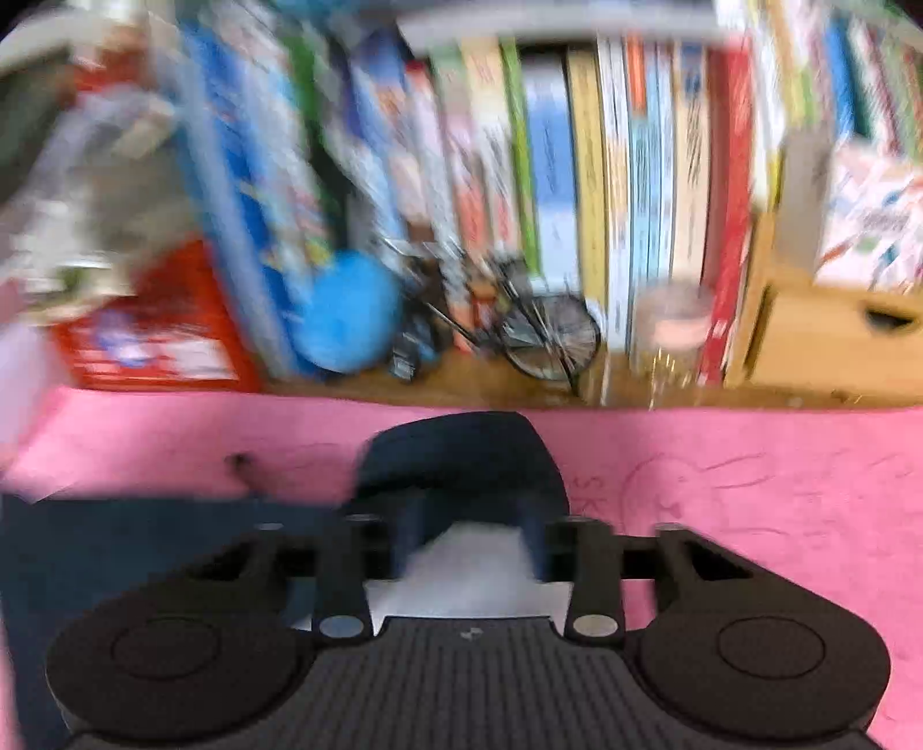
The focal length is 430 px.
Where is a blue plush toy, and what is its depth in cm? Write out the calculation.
Position in the image: (347, 332)
Opposite edges: (331, 371), (374, 257)
Size in pixels = sqrt((374 - 331)^2 + (371 - 257)^2) = 122 px
Actual size: about 7.7 cm
Distance from the camera = focal length * actual size / size in pixels = 430 * 7.7 / 122 = 27.1 cm
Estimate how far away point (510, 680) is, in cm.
4.6
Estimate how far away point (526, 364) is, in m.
0.29
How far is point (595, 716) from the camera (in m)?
0.04
